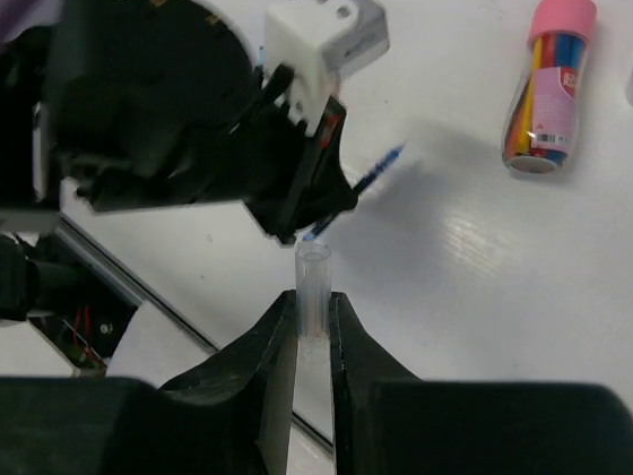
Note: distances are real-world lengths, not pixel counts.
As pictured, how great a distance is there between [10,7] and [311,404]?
0.63 m

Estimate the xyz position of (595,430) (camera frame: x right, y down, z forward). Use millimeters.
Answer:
(20, 14, 31)

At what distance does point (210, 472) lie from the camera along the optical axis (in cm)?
5.6

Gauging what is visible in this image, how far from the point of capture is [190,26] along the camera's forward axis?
0.553ft

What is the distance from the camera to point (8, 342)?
58.6cm

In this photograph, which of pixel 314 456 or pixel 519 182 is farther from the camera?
pixel 314 456

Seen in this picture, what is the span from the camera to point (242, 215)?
44.9cm

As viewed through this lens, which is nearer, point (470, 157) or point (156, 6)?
point (156, 6)

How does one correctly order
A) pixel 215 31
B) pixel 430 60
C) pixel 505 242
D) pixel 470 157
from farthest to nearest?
pixel 430 60
pixel 470 157
pixel 505 242
pixel 215 31

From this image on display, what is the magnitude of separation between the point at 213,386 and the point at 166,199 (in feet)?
0.58

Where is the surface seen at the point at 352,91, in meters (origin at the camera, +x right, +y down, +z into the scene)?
(0.033, -0.136, 0.414)

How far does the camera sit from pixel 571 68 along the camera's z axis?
0.982 feet

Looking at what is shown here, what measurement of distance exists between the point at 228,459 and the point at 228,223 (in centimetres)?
40.8

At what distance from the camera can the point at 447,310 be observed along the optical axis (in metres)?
0.34

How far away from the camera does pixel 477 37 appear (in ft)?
1.21

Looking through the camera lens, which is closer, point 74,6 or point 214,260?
point 74,6

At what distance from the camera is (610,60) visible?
0.32 meters

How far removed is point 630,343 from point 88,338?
0.52m

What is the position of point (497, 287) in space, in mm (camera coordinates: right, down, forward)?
(138, 38, 331)

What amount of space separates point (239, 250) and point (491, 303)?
241 millimetres

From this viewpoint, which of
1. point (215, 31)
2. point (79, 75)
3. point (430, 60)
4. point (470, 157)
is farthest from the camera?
point (430, 60)

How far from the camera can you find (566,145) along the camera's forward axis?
0.959 ft

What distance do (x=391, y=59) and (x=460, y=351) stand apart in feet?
0.85
